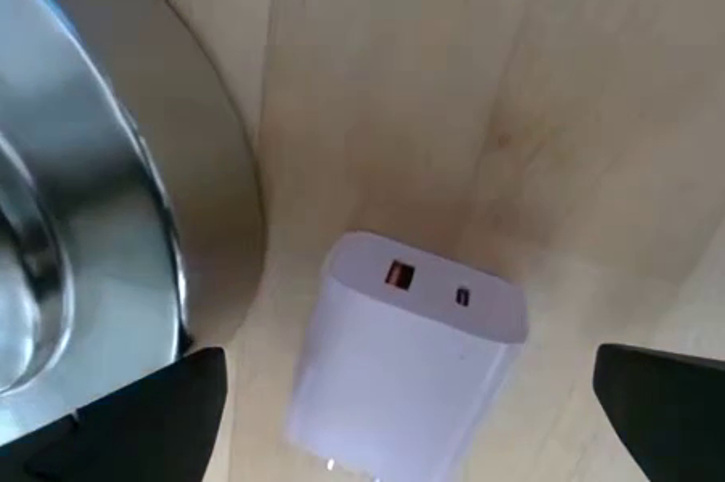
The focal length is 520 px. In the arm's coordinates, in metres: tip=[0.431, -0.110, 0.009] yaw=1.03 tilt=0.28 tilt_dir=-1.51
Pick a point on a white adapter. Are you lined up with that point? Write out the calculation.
White adapter: at (418, 325)
Where the gripper would land: (418, 370)
Error right in the picture: about 0.001 m
Error up in the picture: about 0.017 m
Picture right, in the arm's axes = (cos(yaw), sin(yaw)) = (cos(1.03), sin(1.03)) = (0.515, 0.857)
Picture up, in the arm's axes = (-sin(yaw), cos(yaw)) = (-0.857, 0.515)
Move = error right * picture right + error up * picture up = 0.001 * (0.515, 0.857) + 0.017 * (-0.857, 0.515) = (-0.014, 0.010) m
Goal = tip + move = (0.431, -0.110) + (-0.014, 0.010) = (0.417, -0.100) m
Length of the move = sqrt((-0.014)^2 + 0.010^2) = 0.017 m
Lined up (within 0.02 m)? 0.017 < 0.02, so yes
